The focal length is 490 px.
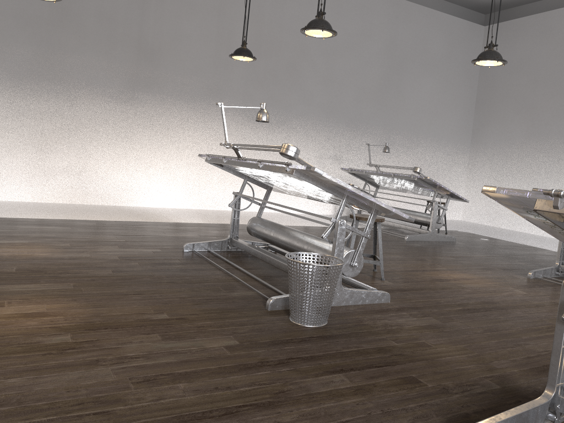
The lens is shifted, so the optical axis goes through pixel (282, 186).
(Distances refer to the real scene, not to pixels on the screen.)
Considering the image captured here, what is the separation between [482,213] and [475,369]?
8.86 meters

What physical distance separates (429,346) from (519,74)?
29.4ft

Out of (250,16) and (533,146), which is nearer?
(250,16)

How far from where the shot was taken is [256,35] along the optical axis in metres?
8.25

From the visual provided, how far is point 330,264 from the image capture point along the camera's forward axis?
301 cm

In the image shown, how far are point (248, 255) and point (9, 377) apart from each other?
2874 mm

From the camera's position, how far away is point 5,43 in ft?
21.4

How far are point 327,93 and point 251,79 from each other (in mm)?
1562

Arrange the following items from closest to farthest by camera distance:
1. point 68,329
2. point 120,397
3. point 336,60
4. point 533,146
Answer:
point 120,397 → point 68,329 → point 336,60 → point 533,146

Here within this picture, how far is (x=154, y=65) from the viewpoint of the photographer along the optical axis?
748 centimetres

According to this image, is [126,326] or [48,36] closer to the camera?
[126,326]

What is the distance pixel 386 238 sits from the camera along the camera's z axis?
22.4ft

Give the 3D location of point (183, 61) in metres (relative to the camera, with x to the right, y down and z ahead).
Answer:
(-1.56, -1.96, 7.69)

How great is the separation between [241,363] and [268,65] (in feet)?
22.4

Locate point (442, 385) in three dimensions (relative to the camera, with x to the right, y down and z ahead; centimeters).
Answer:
(72, 89, 219)

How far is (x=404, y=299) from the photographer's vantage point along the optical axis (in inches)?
141

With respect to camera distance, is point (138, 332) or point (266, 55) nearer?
point (138, 332)

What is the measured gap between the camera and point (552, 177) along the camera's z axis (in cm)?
927

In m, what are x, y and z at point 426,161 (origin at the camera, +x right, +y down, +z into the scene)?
(3.08, -0.52, 10.38)

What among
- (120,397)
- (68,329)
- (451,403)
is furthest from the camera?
(68,329)

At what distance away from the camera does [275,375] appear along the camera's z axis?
83.3 inches

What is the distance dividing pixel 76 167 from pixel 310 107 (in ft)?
13.5

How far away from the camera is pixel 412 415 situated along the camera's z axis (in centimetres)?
189
